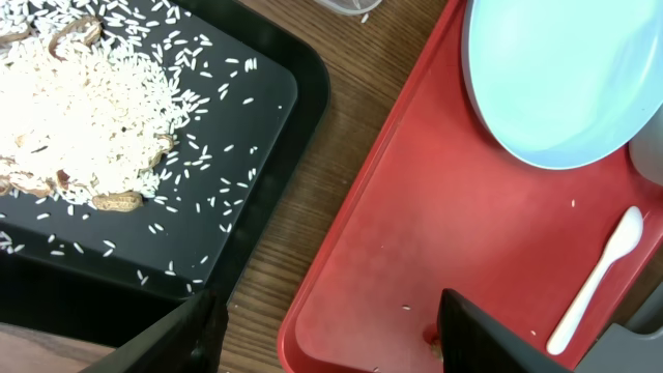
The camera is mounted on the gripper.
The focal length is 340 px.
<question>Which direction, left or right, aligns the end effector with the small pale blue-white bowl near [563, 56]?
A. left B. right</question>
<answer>B.</answer>
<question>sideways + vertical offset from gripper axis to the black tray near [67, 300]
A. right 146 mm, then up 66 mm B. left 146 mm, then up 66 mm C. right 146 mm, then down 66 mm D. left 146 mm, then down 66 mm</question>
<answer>D.</answer>
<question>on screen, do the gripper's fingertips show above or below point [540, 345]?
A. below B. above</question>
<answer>B.</answer>
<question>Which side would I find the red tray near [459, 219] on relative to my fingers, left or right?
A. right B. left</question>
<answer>A.</answer>
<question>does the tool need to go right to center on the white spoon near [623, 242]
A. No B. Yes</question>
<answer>B.</answer>
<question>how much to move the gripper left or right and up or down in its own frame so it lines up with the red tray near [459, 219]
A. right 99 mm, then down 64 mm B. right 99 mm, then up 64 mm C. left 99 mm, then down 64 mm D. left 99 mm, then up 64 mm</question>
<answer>A.</answer>
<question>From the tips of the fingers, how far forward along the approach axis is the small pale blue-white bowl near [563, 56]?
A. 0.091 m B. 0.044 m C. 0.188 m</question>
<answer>C.</answer>
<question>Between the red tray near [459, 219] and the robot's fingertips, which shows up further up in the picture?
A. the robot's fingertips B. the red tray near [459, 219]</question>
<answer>B.</answer>
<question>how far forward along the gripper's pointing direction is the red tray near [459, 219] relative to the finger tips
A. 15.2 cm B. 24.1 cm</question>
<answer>A.</answer>
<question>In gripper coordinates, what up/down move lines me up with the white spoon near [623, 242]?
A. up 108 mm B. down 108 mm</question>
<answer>B.</answer>
